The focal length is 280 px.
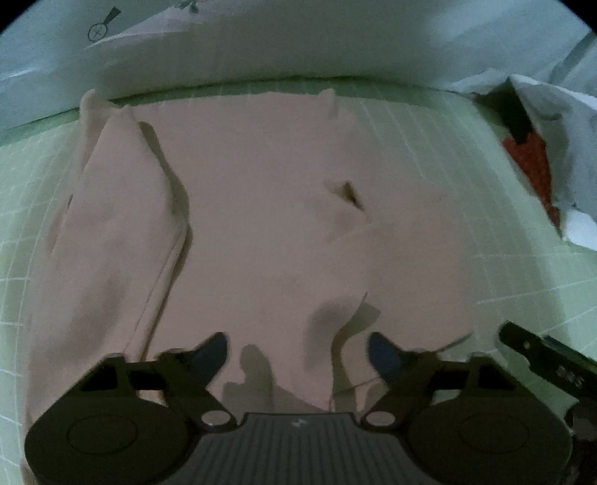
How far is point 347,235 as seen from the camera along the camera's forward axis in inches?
8.66

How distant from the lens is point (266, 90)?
0.989 feet

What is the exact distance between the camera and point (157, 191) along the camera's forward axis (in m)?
0.198

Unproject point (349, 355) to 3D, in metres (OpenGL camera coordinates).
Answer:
(0.032, -0.060, -0.177)

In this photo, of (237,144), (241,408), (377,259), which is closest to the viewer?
(241,408)

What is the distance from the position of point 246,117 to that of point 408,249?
22.1 centimetres

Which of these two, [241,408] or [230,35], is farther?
[230,35]

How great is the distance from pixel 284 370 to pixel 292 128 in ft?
0.784

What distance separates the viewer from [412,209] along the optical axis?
0.242 m

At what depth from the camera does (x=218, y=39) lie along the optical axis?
0.737 feet

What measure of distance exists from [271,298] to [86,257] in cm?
14.7

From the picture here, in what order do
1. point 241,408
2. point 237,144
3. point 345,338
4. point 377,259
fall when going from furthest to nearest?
point 237,144 > point 377,259 > point 345,338 > point 241,408

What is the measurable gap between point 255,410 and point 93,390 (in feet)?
0.363

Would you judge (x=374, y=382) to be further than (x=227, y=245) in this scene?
No

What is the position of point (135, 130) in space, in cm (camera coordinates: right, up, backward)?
(-15.4, 12.6, -19.8)

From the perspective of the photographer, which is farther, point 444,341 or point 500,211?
point 500,211

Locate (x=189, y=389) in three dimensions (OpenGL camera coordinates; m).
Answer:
(-0.033, -0.036, -0.070)

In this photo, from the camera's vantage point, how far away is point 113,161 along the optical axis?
18.7 cm

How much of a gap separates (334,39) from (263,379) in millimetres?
374

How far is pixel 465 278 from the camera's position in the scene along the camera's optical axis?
217mm

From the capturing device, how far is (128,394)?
0.203ft

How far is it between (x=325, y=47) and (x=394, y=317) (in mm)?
330

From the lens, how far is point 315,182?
240mm
